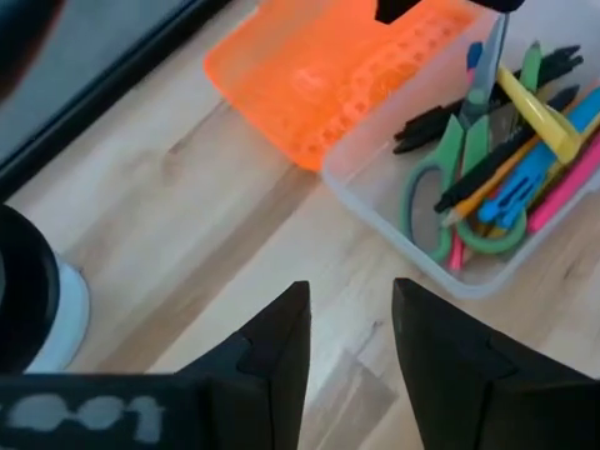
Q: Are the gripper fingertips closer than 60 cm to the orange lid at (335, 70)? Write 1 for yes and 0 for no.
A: 1
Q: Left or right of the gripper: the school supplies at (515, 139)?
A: Right
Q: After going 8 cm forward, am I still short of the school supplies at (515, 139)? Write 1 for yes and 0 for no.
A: 1
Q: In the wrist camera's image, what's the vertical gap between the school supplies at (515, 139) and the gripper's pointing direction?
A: Up by 2.4 cm
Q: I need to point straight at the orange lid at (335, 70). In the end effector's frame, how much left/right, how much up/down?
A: Right by 0.4 cm and up by 6.5 cm
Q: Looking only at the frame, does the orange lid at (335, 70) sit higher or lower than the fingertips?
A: Higher
